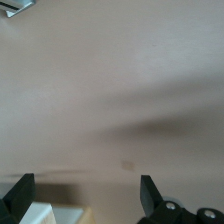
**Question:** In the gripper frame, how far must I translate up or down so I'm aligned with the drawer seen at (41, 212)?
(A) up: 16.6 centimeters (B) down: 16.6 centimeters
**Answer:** B

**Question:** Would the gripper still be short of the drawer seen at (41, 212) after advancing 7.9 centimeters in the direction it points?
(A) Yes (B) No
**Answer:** A

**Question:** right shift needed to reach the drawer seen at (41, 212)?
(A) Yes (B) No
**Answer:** B

